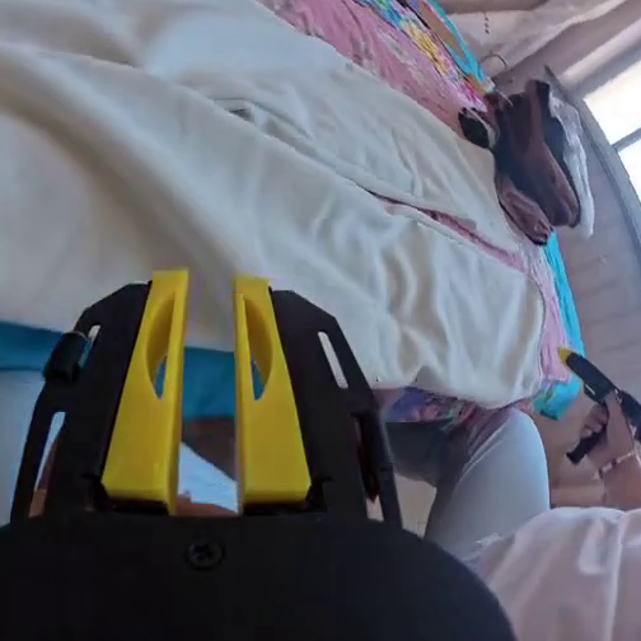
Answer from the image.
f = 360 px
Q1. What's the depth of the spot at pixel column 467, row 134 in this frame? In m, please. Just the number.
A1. 0.717

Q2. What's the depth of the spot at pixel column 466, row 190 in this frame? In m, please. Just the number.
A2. 0.569

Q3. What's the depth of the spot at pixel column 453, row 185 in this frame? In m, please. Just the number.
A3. 0.528

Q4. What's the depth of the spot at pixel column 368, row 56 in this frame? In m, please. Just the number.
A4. 0.529

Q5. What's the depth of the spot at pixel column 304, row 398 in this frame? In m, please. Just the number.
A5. 0.083

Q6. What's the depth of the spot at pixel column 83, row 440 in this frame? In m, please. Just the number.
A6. 0.060

